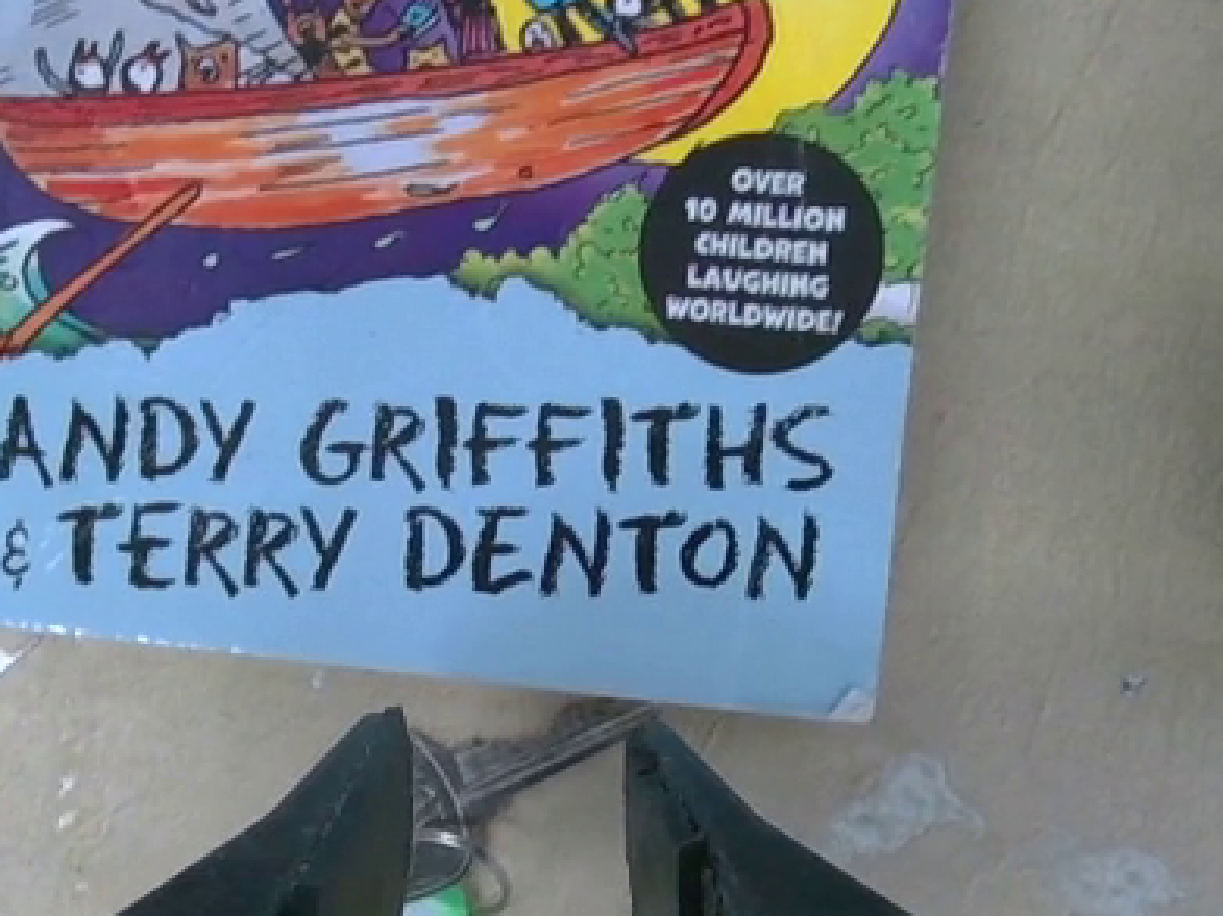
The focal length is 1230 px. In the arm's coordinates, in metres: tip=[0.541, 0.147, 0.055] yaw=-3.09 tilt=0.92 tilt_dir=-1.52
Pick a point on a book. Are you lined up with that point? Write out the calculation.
Book: at (442, 214)
Going straight down, the gripper lands at: (501, 731)
Error right in the picture ≈ -0.007 m
Error up in the picture ≈ 0.069 m
Picture right, in the arm's axes = (cos(yaw), sin(yaw)) = (cos(-3.09), sin(-3.09)) = (-0.999, -0.052)
Picture up, in the arm's axes = (-sin(yaw), cos(yaw)) = (0.052, -0.999)
Move = error right × picture right + error up × picture up = -0.007 × (-0.999, -0.052) + 0.069 × (0.052, -0.999) = (0.011, -0.069) m
Goal = tip + move = (0.541, 0.147) + (0.011, -0.069) = (0.552, 0.078) m
Distance to move = √(0.011² + (-0.069)²) = 0.070 m
Lined up (within 0.02 m)? 0.070 ≥ 0.02, so no
